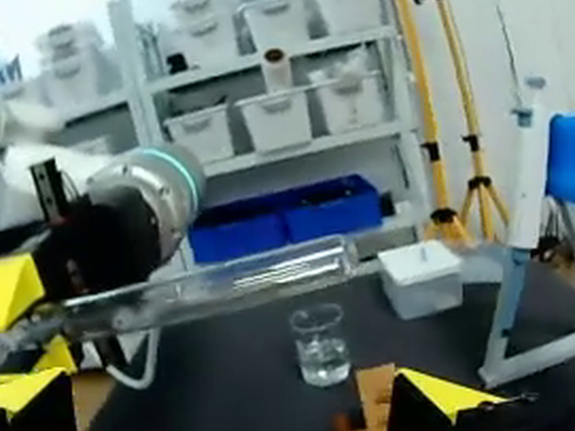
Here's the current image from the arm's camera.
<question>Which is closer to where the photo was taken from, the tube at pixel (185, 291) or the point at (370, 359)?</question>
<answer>the tube at pixel (185, 291)</answer>
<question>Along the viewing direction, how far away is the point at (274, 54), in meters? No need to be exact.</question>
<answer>about 1.7 metres</answer>
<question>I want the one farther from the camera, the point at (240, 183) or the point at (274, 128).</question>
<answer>the point at (240, 183)</answer>
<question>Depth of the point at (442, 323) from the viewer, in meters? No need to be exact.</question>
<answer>about 0.6 metres</answer>
